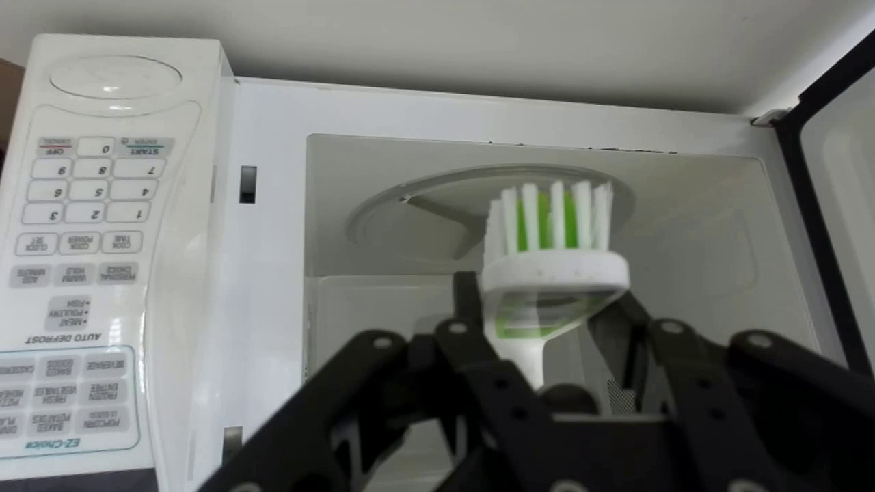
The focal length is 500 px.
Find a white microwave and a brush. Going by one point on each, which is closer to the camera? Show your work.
White microwave: at (411, 110), depth ≈ 34.2 cm
Brush: at (556, 270), depth ≈ 14.1 cm
Compare the depths: 14.1 < 34.2
Closer: brush
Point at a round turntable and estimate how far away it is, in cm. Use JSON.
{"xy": [491, 181], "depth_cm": 40.0}
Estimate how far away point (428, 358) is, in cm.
12.1
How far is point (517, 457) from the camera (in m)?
0.07
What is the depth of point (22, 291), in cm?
22.7
